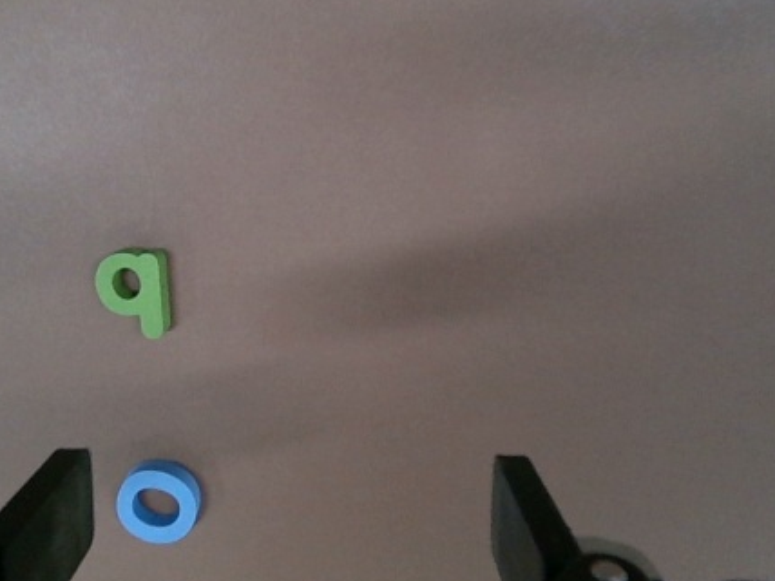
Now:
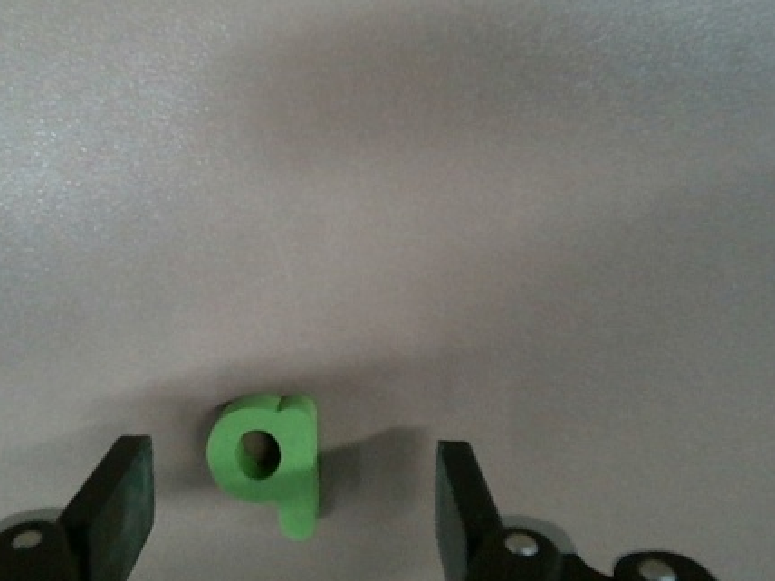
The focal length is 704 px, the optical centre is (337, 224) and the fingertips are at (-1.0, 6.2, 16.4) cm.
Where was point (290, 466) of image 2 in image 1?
[147, 291]
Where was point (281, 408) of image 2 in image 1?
[140, 254]
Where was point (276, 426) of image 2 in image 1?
[137, 265]
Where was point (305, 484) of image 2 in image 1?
[156, 302]
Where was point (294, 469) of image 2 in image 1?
[149, 293]
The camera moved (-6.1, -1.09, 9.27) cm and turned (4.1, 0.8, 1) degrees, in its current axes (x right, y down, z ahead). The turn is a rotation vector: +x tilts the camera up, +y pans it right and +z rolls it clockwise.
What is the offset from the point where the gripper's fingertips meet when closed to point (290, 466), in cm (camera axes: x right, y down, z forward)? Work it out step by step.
In image 1: (147, 291)
Lens distortion: small
Without the rotation = (147, 291) rotated by (-4.1, -0.8, -1) degrees = (136, 346)
Parallax in x = 136 - 290 = -154 px
Pixels from centre = 136 - 337 = -201 px
Depth = (focal length * move right - pixels from centre * move ahead) / parallax = (704 * (-6.1) - (-201) * 9.27) / (-154) = (-4294.4 - (-1863.27)) / (-154) = -2431.13 / (-154) = 15.8 cm
Right of the camera = (x - centre x) * depth / focal length = (290 - 337) * 15.8 / 704 = -1.1 cm
Down from the camera = (y - centre y) * depth / focal length = (466 - 224) * 15.8 / 704 = 5.4 cm
From the fingertips = (right, down, depth) - fingertips = (-1.1, 5.4, 15.8) - (-1.0, 6.2, 16.4) = (-0.1, -0.8, -0.6) cm
Would closing now pinch that exact spot? yes
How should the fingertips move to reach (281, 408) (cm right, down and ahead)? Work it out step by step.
In image 1: (140, 254)
Lens distortion: small
Without the rotation = (140, 254) rotated by (-4.1, -0.8, -1) degrees = (129, 308)
Parallax in x = 129 - 281 = -152 px
Pixels from centre = 129 - 337 = -208 px
Depth = (focal length * move right - pixels from centre * move ahead) / parallax = (704 * (-6.1) - (-208) * 9.27) / (-152) = (-4294.4 - (-1928.16)) / (-152) = -2366.24 / (-152) = 15.6 cm
Right of the camera = (x - centre x) * depth / focal length = (281 - 337) * 15.6 / 704 = -1.2 cm
Down from the camera = (y - centre y) * depth / focal length = (408 - 224) * 15.6 / 704 = 4.1 cm
From the fingertips = (right, down, depth) - fingertips = (-1.2, 4.1, 15.6) - (-1.0, 6.2, 16.4) = (-0.2, -2.1, -0.8) cm
Would closing now pinch that exact spot? no
